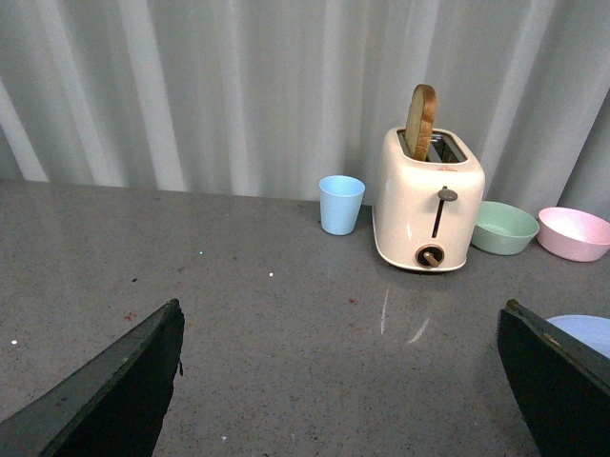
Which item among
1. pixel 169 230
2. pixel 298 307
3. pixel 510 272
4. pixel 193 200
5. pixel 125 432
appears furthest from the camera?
pixel 193 200

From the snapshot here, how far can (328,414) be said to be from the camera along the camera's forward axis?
37.1 cm

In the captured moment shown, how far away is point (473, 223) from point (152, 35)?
0.577 metres

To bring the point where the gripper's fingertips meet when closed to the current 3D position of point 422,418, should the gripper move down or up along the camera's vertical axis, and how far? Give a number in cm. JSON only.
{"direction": "down", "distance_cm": 16.0}

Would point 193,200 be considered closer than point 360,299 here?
No

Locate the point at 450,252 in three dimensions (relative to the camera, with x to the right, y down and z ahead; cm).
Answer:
(20.6, 2.6, 53.7)

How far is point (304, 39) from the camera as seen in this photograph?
0.621 metres

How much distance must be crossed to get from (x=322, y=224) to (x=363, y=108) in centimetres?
22.8

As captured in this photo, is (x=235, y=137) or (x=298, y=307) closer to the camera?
(x=298, y=307)

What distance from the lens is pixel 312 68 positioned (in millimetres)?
636

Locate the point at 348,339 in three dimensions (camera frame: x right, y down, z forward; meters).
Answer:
(0.053, 0.127, 0.457)

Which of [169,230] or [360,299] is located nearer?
[360,299]

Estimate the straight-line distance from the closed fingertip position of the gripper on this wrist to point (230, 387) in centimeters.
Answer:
33.7

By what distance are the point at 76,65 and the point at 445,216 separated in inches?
25.75

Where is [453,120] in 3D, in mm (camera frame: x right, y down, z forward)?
(269, -206, 686)

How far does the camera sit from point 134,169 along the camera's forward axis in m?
0.804

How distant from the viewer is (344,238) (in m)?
0.654

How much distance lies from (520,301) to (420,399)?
24.0 cm

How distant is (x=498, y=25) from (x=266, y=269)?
521mm

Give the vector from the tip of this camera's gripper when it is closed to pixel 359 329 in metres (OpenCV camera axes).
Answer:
(0.059, 0.097, 0.368)

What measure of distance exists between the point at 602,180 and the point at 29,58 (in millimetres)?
1051

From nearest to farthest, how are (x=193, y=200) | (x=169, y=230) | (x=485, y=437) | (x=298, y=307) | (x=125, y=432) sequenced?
(x=125, y=432) → (x=485, y=437) → (x=298, y=307) → (x=169, y=230) → (x=193, y=200)

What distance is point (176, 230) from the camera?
66.5 cm

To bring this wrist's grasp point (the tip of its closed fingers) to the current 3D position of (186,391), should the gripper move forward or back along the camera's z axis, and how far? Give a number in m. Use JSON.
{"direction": "forward", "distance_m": 0.289}

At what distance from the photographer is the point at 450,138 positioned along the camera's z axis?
2.130 feet

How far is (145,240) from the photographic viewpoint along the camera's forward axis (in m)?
0.635

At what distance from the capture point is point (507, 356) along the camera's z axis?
9.5 centimetres
